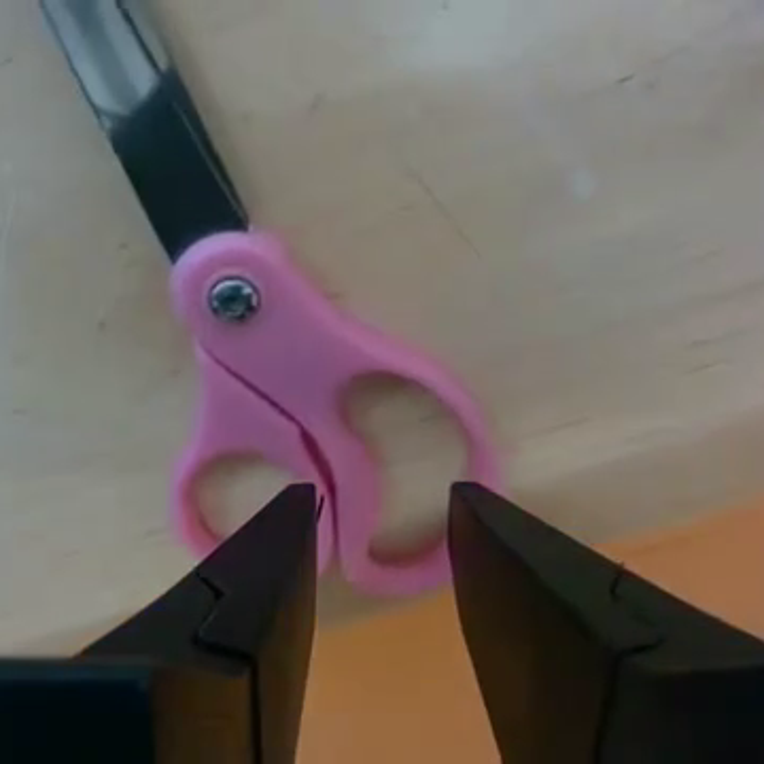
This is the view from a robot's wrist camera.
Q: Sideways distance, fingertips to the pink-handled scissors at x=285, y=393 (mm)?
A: 16mm to the left.
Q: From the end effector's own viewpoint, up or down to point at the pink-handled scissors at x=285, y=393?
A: Up.
